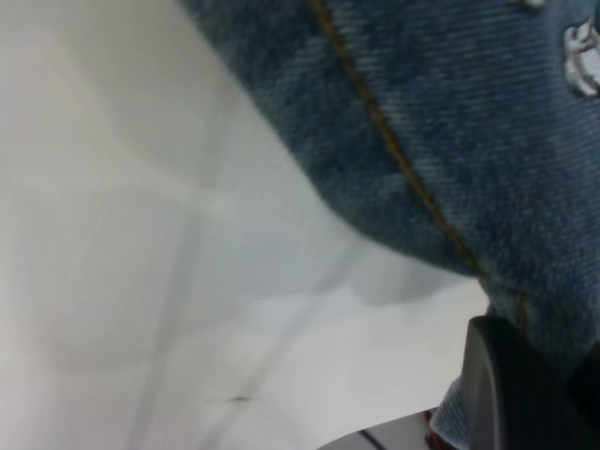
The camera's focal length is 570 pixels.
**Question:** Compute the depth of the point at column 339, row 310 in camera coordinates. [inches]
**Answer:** 6.8 inches or so.

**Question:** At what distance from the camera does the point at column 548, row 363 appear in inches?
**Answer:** Somewhere near 4.2 inches.

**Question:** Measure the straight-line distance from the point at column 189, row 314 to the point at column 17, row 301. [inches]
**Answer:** About 1.7 inches apart.

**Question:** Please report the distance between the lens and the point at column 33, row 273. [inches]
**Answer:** It's about 5.8 inches away.

